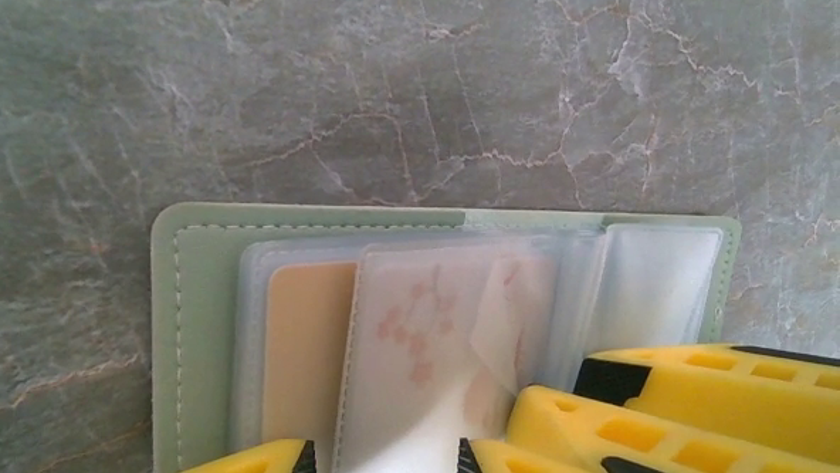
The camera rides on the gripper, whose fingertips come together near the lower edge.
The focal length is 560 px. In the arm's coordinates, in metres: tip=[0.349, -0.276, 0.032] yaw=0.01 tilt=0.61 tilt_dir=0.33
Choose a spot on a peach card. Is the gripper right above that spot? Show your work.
Peach card: at (304, 344)
Where the gripper would land: (354, 435)
Error right in the picture ≈ -0.008 m
Error up in the picture ≈ 0.019 m
Picture right, in the arm's axes = (cos(yaw), sin(yaw)) = (cos(0.01), sin(0.01)) = (1.000, 0.010)
Picture up, in the arm's axes = (-sin(yaw), cos(yaw)) = (-0.010, 1.000)
Move = error right × picture right + error up × picture up = -0.008 × (1.000, 0.010) + 0.019 × (-0.010, 1.000) = (-0.008, 0.019) m
New position = tip + move = (0.349, -0.276) + (-0.008, 0.019) = (0.341, -0.257) m
Length of the move = √((-0.008)² + 0.019²) = 0.021 m
Lined up (within 0.02 m)? 0.021 ≥ 0.02, so no
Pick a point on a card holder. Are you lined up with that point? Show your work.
Card holder: at (199, 328)
Where the gripper would land: (354, 435)
Error right in the picture ≈ -0.024 m
Error up in the picture ≈ 0.024 m
Picture right, in the arm's axes = (cos(yaw), sin(yaw)) = (cos(0.01), sin(0.01)) = (1.000, 0.010)
Picture up, in the arm's axes = (-sin(yaw), cos(yaw)) = (-0.010, 1.000)
Move = error right × picture right + error up × picture up = -0.024 × (1.000, 0.010) + 0.024 × (-0.010, 1.000) = (-0.024, 0.024) m
New position = tip + move = (0.349, -0.276) + (-0.024, 0.024) = (0.325, -0.252) m
Length of the move = √((-0.024)² + 0.024²) = 0.034 m
Lined up (within 0.02 m)? 0.034 ≥ 0.02, so no
